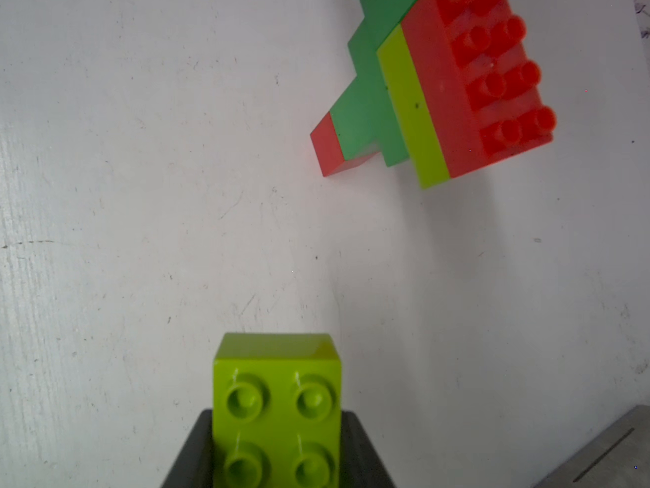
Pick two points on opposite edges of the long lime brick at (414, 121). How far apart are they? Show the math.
Physical size ≈ 6.3 cm
Edges: (388, 37), (435, 184)
Size in the image = √((435 − 388)² + (184 − 37)²) = 154 px
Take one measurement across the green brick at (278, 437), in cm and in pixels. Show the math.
Physical size ≈ 3.1 cm
Edges: (213, 437), (339, 438)
Size in the image = √((339 − 213)² + (438 − 437)²) = 126 px
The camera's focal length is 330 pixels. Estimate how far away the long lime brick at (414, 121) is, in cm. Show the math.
Depth = focal length × physical size / size in the image = 330 × 6.3 / 154 = 13.5 cm
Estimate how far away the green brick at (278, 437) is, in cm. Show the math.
Depth = focal length × physical size / size in the image = 330 × 3.1 / 126 = 8.1 cm
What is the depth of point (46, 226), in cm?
20.5
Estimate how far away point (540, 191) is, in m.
0.299
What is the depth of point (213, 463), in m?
0.080
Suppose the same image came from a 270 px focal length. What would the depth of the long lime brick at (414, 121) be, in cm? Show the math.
Depth = focal length × physical size / size in the image = 270 × 6.3 / 154 = 11.0 cm
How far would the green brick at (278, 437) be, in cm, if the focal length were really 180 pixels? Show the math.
Depth = focal length × physical size / size in the image = 180 × 3.1 / 126 = 4.4 cm
